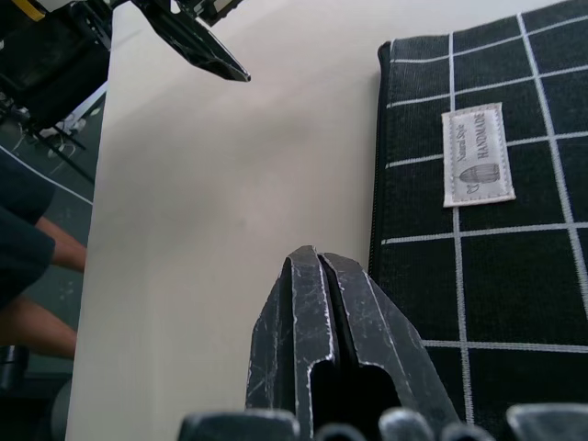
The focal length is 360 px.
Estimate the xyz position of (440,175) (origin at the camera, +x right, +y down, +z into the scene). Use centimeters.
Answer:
(6.7, -2.1, 16.3)

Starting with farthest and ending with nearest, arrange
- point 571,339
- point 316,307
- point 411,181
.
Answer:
point 411,181 → point 571,339 → point 316,307

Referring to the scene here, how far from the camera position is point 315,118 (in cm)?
24.5

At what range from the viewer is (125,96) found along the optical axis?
0.39 meters

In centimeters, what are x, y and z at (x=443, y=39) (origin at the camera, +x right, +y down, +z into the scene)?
(9.1, -10.9, 21.4)

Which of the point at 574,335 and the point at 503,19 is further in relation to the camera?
the point at 503,19

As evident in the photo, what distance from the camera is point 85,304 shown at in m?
0.24

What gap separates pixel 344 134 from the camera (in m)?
0.23

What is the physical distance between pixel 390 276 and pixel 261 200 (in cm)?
10.2

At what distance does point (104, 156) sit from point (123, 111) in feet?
0.20

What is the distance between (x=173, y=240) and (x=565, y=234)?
0.21 metres

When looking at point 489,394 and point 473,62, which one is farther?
point 473,62

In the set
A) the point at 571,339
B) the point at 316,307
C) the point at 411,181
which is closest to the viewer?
the point at 316,307

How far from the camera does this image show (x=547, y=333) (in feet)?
0.39

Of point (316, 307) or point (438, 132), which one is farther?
point (438, 132)

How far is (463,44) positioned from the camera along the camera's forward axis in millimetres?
210

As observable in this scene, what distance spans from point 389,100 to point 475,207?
0.09 m

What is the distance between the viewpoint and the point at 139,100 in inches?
14.46

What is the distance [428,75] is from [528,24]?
0.06 metres

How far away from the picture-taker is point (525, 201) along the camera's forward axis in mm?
146

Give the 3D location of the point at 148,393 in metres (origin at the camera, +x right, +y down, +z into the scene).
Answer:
(-0.074, 0.089, 0.186)

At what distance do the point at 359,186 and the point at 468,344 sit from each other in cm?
10.3

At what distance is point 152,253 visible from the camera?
0.24 metres
